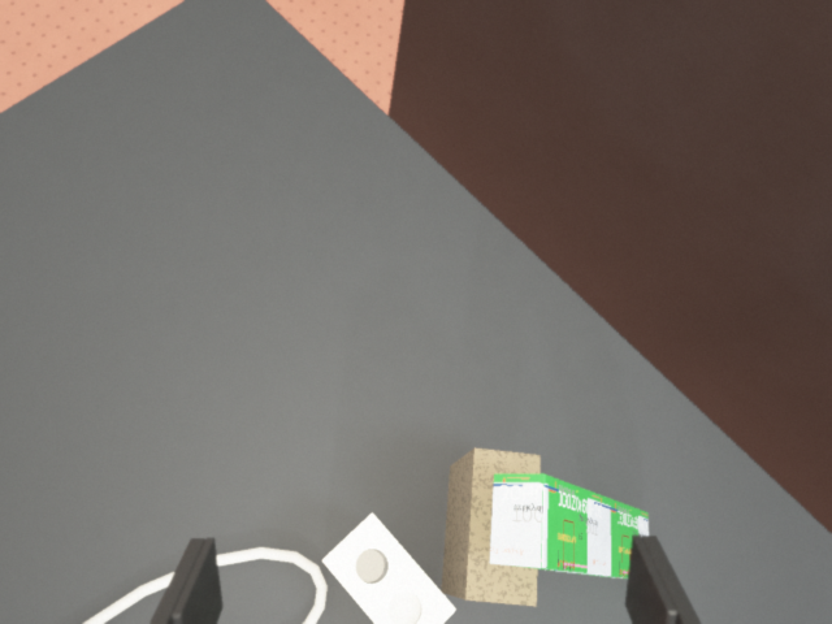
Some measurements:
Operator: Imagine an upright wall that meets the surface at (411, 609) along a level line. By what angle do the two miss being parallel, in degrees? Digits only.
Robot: 90
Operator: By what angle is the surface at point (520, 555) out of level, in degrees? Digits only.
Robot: 41
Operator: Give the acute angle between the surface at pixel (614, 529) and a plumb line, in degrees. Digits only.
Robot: 41
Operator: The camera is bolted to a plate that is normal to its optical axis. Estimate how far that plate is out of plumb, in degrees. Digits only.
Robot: 69
